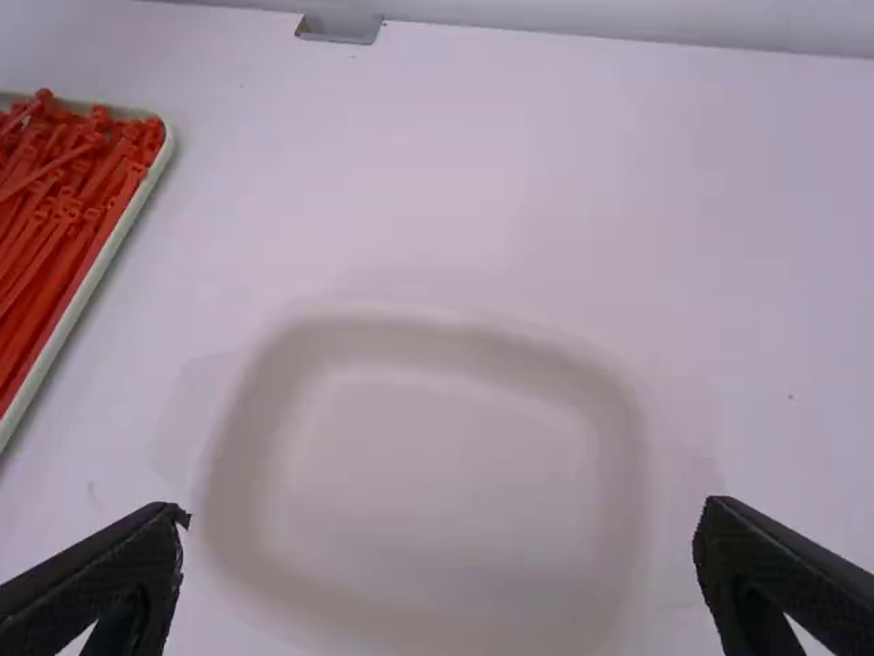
<question>how much do we shift the wrist sideways to center the fingers on the small grey bracket
(in centimetres)</question>
<answer>left by 8.4cm</answer>
<question>In the direction the gripper is pointing, how far off is the small grey bracket in centimetres?</question>
<answer>around 42.5cm</answer>
<question>How much up or down, in gripper terms, separates the jaws' aim from the small grey bracket in centimetres?</question>
<answer>up by 10.9cm</answer>
